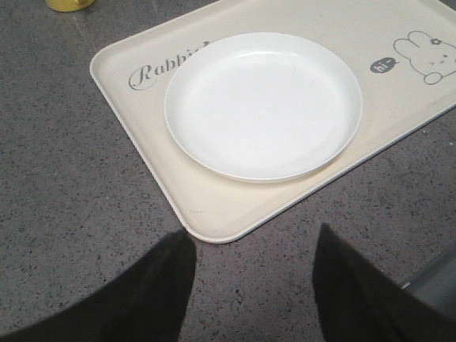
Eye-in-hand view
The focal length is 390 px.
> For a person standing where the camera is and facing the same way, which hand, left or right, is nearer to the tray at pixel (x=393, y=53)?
Right
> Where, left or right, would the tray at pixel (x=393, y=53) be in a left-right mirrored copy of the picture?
Left
